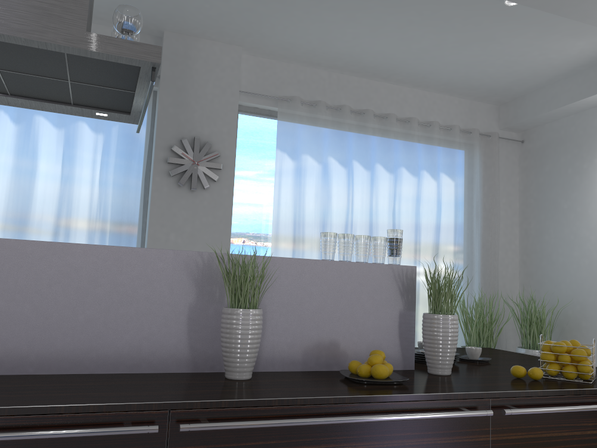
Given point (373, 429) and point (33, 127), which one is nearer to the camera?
point (373, 429)

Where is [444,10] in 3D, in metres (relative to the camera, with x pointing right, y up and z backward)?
(1.21, 1.76, -4.36)

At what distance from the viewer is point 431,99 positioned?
6144 mm

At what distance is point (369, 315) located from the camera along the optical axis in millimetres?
2231

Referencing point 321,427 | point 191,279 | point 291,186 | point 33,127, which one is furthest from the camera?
point 291,186

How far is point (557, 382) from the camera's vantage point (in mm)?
2132

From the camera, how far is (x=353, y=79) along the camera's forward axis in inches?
228

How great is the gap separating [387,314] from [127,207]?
316 cm

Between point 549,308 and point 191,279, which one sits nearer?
point 191,279

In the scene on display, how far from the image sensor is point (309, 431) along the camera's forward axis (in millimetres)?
1595

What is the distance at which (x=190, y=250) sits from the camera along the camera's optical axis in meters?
4.84

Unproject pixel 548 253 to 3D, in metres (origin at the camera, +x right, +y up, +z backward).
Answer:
(2.82, -0.33, -5.98)

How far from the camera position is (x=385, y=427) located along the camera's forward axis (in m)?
1.69

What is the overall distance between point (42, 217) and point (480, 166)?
4.73 meters

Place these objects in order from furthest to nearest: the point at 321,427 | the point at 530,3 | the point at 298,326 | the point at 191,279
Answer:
the point at 530,3, the point at 298,326, the point at 191,279, the point at 321,427

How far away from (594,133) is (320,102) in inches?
114

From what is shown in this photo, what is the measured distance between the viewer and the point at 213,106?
5043 mm

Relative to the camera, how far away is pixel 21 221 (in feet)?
14.5

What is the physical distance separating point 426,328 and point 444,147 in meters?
4.27

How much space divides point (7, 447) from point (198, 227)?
3.62 meters

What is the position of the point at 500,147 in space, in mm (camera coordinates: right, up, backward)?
(2457, 929, -6446)

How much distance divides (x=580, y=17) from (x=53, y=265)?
3.85 meters

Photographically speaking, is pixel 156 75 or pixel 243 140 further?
pixel 243 140
